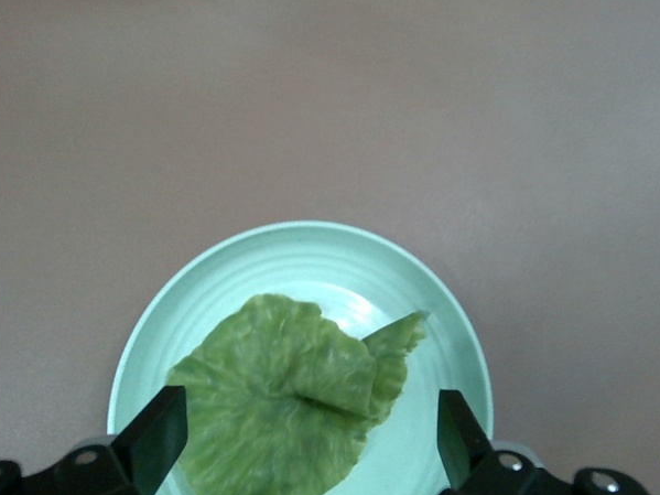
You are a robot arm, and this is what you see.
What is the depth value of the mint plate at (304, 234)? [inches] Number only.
10.3
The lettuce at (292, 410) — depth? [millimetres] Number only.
232
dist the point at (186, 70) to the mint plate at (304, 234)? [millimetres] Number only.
171
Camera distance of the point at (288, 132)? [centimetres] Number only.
32.0
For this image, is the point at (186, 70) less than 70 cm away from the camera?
yes
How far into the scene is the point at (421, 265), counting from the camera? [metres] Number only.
0.260
